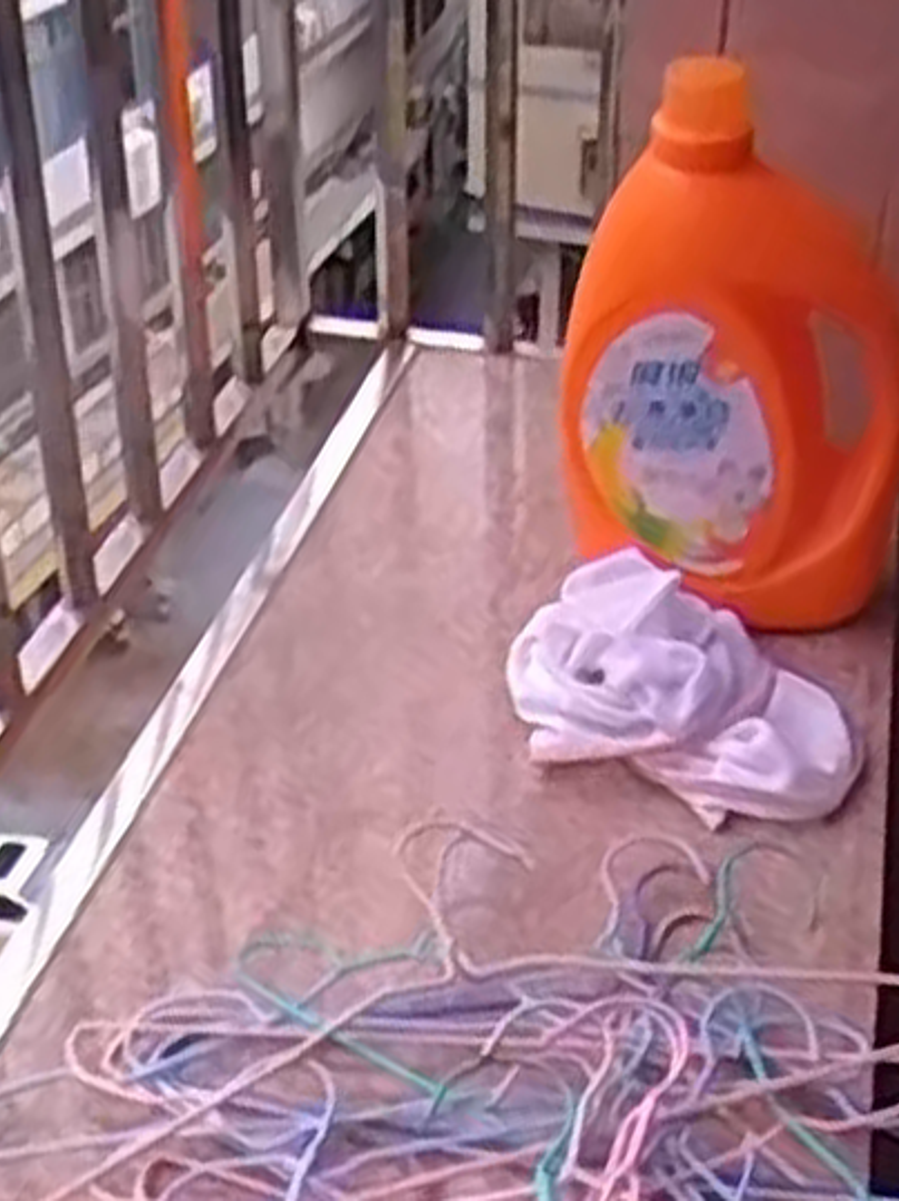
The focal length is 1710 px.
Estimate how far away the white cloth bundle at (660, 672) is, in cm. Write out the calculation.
Opposite edges: (539, 607), (824, 818)
True size ~ 20.8 cm
Size in the image = sqrt((824 - 539)**2 + (818 - 607)**2) = 355 px
Depth = focal length * true size / size in the image = 1710 * 20.8 / 355 = 100.2 cm
